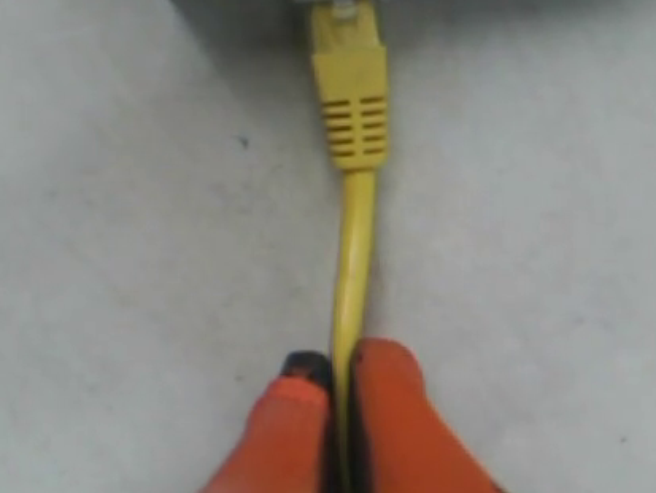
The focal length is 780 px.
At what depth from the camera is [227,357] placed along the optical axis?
0.14 m

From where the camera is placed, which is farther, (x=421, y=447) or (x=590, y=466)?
(x=590, y=466)

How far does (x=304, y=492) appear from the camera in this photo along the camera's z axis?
0.08 metres

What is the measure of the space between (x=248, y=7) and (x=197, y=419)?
0.07m

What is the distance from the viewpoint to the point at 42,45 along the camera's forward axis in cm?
12.7

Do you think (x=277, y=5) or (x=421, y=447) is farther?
(x=277, y=5)

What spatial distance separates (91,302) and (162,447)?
2.8 cm

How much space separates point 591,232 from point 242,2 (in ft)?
0.24

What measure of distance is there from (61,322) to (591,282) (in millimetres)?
93

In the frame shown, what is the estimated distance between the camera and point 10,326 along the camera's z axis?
134 mm

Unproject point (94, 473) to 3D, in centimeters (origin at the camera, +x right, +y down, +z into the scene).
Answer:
(-4.0, 3.9, 13.9)

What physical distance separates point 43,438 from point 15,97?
0.06 meters

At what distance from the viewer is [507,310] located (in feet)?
0.46

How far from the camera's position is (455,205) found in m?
0.14

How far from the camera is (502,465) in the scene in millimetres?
145

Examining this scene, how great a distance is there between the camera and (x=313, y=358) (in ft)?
0.37

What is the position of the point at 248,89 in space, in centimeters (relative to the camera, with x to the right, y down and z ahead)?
(-1.3, -2.6, 13.1)

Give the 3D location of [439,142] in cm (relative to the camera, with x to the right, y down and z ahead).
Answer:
(1.9, -1.8, 13.5)

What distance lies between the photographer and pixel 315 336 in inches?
5.44

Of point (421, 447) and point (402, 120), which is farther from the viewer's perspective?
point (402, 120)

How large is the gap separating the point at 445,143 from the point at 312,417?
59 millimetres
